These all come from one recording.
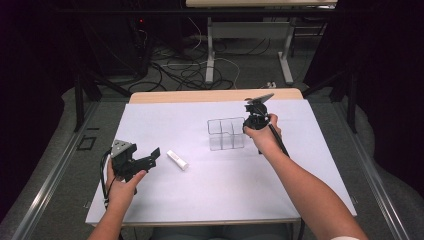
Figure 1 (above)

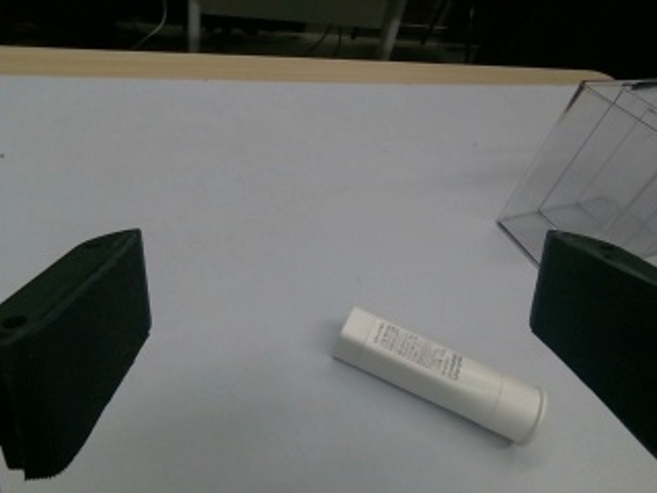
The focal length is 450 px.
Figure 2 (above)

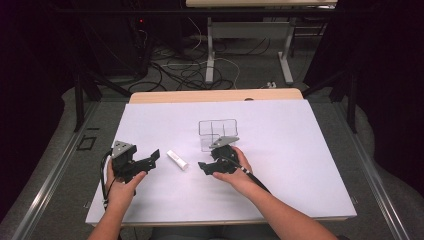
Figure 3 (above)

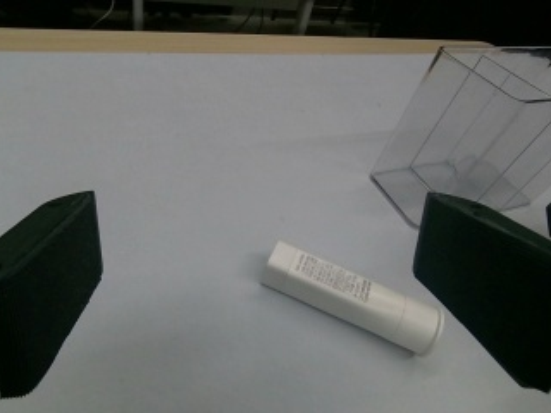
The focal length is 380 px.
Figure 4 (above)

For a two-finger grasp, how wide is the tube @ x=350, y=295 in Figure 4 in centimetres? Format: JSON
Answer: {"value_cm": 2.5}
